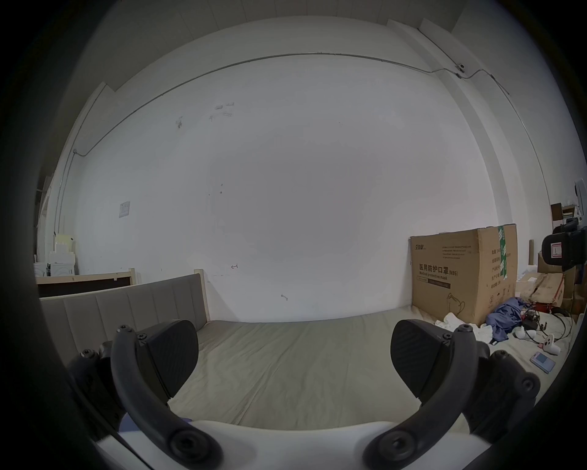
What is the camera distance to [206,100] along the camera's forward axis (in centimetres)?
129.2

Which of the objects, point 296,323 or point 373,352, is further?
point 296,323

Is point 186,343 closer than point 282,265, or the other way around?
point 186,343

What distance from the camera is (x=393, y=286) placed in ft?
3.469

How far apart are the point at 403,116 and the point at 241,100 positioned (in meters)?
1.510

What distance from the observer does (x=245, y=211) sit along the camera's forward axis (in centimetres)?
116.7

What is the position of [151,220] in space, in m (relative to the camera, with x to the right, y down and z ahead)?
(-1.290, -0.140, 1.221)

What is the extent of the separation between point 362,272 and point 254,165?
3.517 feet

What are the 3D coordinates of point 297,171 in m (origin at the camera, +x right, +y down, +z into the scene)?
(0.028, -0.452, 1.163)

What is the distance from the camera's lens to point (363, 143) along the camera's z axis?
1144mm

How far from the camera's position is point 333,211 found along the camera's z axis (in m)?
1.126

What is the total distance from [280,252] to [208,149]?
105.6 cm

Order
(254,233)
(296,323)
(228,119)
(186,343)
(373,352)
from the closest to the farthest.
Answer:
(186,343), (373,352), (296,323), (254,233), (228,119)

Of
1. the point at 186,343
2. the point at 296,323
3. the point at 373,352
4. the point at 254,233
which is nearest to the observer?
the point at 186,343

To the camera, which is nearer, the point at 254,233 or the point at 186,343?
the point at 186,343

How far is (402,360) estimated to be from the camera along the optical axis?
2.55 inches

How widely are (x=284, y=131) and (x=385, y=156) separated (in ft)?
2.652

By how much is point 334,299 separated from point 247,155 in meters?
1.207

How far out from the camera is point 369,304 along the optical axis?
1.059 meters

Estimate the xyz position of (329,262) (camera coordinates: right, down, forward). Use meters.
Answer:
(0.228, 0.174, 1.103)

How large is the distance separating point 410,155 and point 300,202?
0.999 meters

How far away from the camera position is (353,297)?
107.2 centimetres

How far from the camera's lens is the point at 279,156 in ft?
3.872
